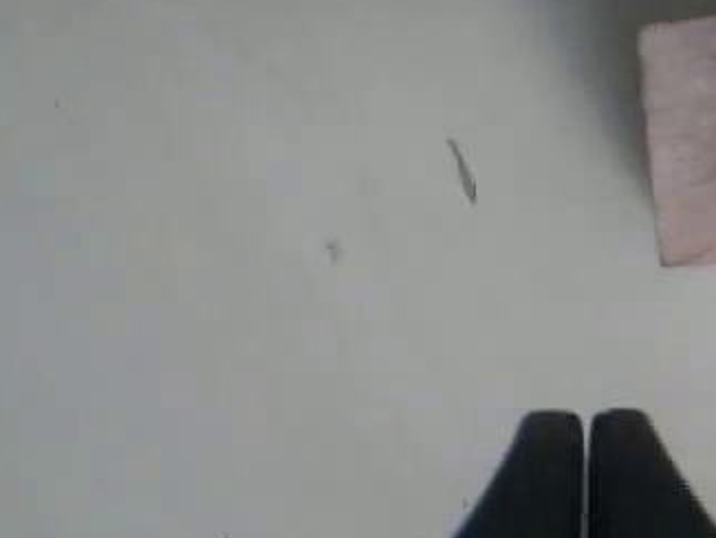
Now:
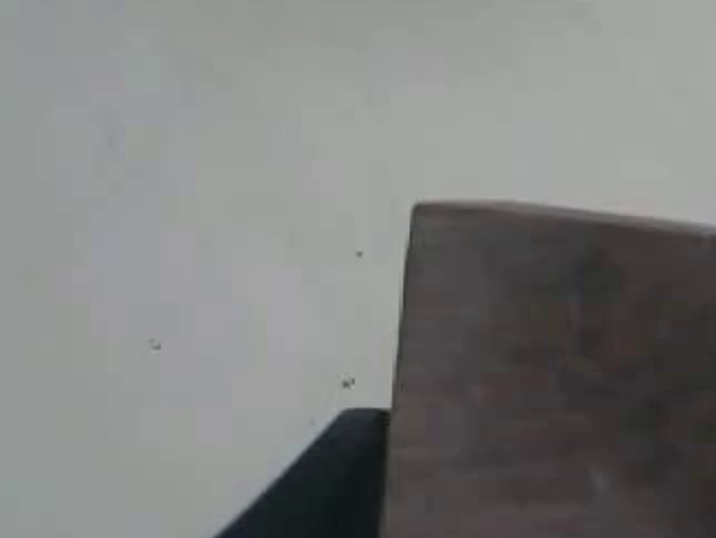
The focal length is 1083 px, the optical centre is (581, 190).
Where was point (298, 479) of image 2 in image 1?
on the gripper
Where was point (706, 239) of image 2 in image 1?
moved
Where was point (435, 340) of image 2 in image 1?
moved
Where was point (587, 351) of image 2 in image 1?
moved
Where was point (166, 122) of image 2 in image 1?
out of view
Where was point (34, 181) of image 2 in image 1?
out of view
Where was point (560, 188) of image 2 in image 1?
out of view
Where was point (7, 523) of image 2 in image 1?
out of view
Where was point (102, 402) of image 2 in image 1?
out of view
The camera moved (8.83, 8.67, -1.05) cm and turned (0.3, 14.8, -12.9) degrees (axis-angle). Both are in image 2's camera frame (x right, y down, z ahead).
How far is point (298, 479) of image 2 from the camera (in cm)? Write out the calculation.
In image 1: it moves with the camera, so can't triangulate
Estimated depth: about 9.9 cm
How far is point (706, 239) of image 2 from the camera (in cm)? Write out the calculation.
In image 1: it moved, so can't triangulate
Estimated depth: about 10.5 cm
